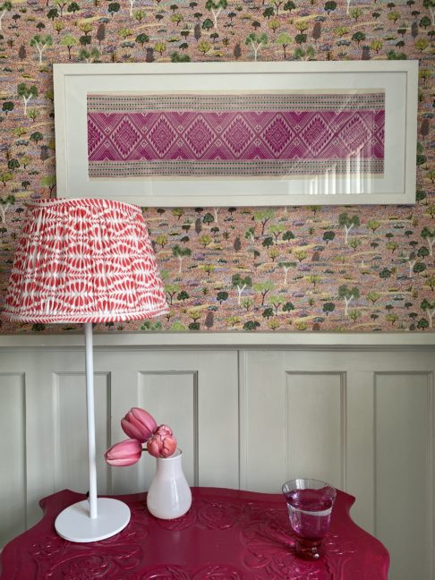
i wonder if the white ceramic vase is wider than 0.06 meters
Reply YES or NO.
YES

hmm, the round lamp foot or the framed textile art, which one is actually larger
framed textile art

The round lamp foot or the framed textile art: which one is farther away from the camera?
framed textile art

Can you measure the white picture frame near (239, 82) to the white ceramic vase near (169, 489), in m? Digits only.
0.9

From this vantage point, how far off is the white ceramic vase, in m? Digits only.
1.2

